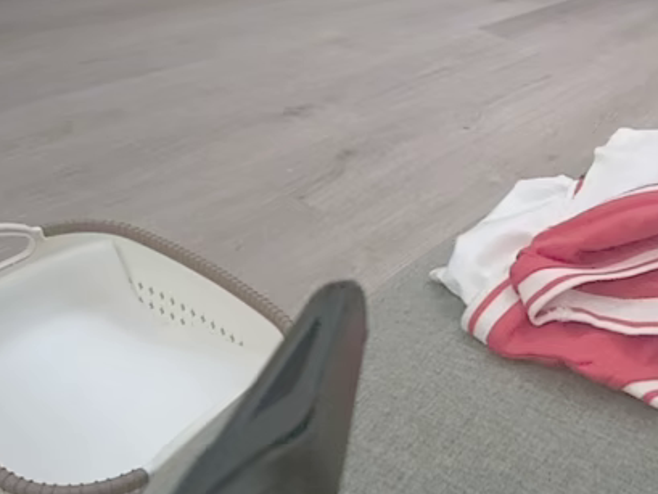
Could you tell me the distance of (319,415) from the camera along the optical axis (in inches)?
3.40

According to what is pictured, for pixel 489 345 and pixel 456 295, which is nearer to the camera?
pixel 489 345

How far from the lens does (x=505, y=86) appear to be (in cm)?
158.0

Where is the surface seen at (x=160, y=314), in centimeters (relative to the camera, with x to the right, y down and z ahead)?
(-14.5, 6.0, 75.5)

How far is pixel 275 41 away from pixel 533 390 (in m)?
1.47

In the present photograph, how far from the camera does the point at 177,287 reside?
73.4 cm

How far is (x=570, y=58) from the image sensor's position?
1.76 metres

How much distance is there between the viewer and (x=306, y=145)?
129.2 centimetres

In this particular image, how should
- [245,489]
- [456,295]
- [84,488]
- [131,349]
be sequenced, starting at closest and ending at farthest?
1. [245,489]
2. [456,295]
3. [84,488]
4. [131,349]

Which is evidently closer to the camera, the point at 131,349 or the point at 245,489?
the point at 245,489

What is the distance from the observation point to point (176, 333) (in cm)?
74.5

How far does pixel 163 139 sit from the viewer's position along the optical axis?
1.28 m

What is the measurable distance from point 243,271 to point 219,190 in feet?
0.67

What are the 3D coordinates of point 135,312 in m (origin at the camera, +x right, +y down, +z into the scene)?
(-0.168, 0.059, 0.766)

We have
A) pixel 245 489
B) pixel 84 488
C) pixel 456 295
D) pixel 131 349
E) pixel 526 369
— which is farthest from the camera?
pixel 131 349

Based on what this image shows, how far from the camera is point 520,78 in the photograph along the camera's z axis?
5.310ft

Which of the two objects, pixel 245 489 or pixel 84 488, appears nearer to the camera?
pixel 245 489

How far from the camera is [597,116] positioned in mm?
1484

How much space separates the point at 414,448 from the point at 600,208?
0.14m

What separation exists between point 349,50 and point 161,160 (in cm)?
59.4

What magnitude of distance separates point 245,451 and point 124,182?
1.12m

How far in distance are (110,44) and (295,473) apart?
161.4 centimetres

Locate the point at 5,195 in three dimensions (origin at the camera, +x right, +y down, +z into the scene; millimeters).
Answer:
(-402, -67, 1116)
